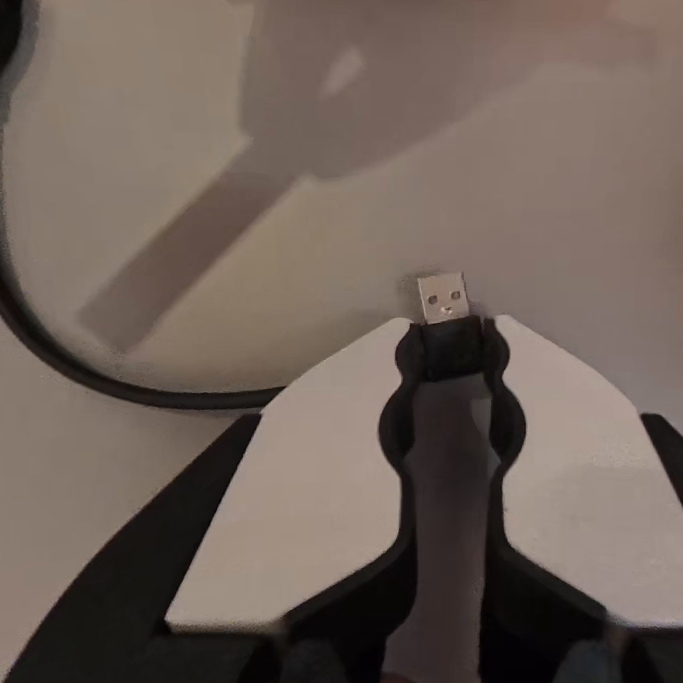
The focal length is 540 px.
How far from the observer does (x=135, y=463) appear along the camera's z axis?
0.169 metres

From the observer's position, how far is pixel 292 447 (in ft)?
0.296

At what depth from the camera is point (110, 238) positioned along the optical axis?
177mm

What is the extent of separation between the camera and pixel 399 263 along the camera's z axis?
16.2cm

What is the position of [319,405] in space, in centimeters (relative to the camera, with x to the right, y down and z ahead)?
(-0.3, 1.2, 9.9)

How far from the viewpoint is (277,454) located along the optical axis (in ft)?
0.292

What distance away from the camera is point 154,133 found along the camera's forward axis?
17.8cm

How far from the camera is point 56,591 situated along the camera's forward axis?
0.168 metres

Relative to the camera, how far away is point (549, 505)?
0.234 ft

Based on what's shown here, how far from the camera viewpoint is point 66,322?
0.176 metres
